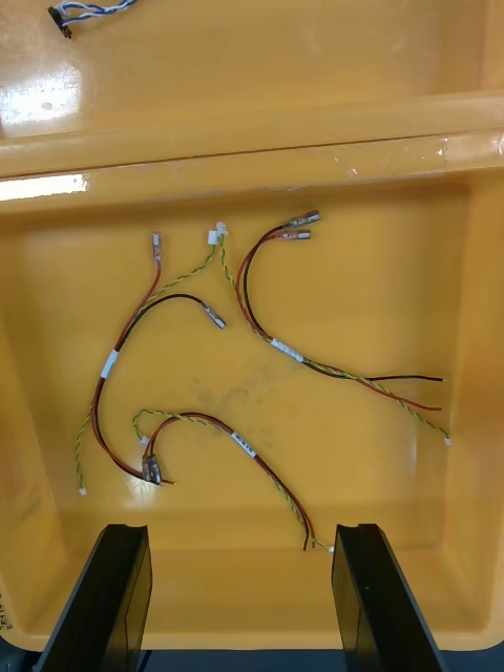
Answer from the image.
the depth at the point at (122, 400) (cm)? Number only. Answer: 29.1
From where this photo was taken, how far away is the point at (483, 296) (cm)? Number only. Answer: 23.4
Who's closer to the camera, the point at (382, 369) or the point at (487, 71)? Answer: point at (487, 71)
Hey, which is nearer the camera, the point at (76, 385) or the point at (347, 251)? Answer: point at (347, 251)
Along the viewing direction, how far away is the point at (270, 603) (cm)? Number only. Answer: 28.8
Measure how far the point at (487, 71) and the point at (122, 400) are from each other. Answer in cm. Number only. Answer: 29.2
